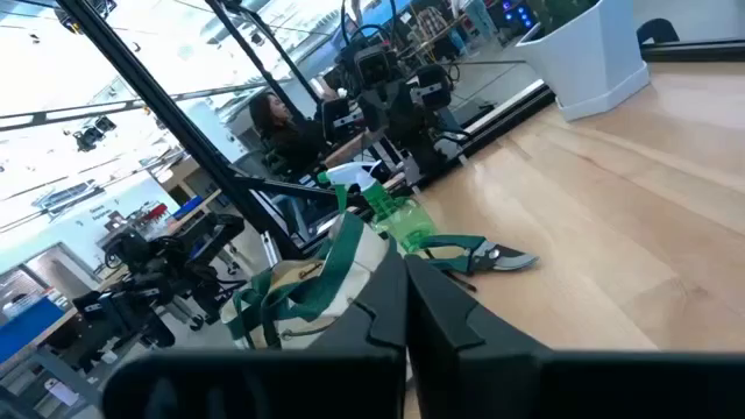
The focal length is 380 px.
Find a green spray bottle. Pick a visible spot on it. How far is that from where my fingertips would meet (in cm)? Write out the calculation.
Where the fingertips would meet: at (407, 271), depth ≈ 10.9 cm
Green spray bottle: at (402, 220), depth ≈ 55.0 cm
Ahead = object depth - fingertip depth = 55.0 - 10.9 = 44.1 cm
Right of the fingertips ≈ 3.5 cm
Down from the fingertips ≈ 0.1 cm
Distance = √(ahead² + right² + down²) = √(44.1² + 3.5² + 0.1²) = 44.2 cm
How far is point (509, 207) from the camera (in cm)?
48.3
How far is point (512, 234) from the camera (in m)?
0.43
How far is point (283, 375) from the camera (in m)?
0.03
